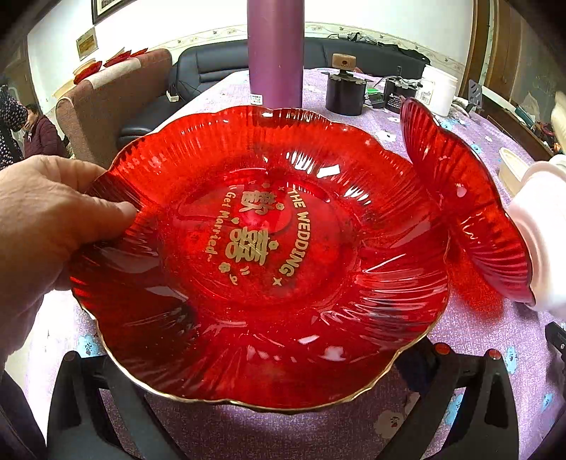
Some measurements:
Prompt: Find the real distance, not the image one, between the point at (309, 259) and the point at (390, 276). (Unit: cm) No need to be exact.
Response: 5

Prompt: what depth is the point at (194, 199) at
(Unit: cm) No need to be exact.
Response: 15

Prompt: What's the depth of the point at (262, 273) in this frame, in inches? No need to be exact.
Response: 5

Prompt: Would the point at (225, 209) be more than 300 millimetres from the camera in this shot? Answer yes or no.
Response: No

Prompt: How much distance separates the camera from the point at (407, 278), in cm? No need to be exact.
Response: 10

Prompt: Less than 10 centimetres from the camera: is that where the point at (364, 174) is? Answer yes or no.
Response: No

